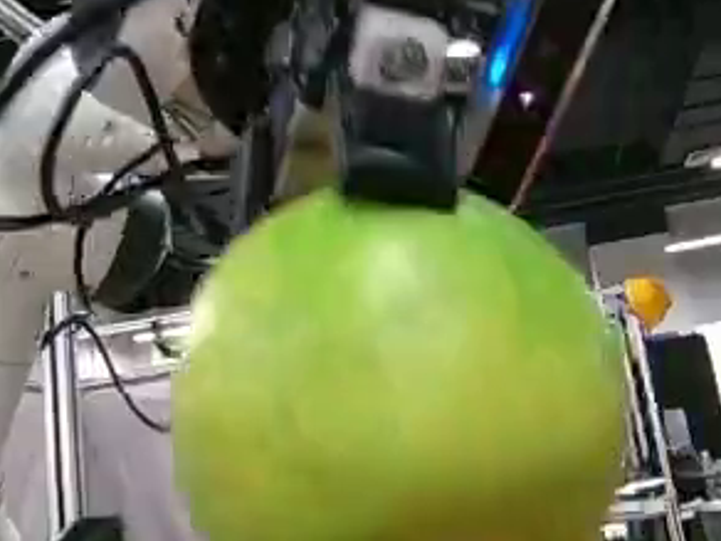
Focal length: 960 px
Distance of the spot at pixel column 307, row 30 relative to the spot at pixel column 549, row 480 in m? Reply in plain English. Best guess: 0.126 meters.
whether the spot at pixel column 425, row 539 is farther from the viewer than the spot at pixel column 307, row 30 no
How far does the camera sit from the spot at pixel column 448, row 146 in m? Reply in plain English. Looks like 0.207 meters.
